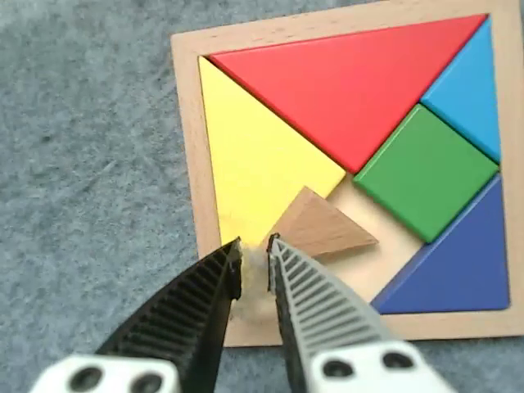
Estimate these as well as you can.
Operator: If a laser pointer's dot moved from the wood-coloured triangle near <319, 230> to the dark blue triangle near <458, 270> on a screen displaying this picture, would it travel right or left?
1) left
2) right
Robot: 2)
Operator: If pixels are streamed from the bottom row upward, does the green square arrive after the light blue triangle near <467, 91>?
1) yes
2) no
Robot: 2)
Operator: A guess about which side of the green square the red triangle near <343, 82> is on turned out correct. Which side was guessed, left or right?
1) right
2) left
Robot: 2)
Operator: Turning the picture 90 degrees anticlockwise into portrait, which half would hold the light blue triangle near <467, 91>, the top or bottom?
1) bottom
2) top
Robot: 2)
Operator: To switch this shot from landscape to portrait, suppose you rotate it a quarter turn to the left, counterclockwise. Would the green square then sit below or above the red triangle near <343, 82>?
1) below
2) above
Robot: 2)
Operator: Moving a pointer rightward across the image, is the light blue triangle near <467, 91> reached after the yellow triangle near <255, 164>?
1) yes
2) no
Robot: 1)
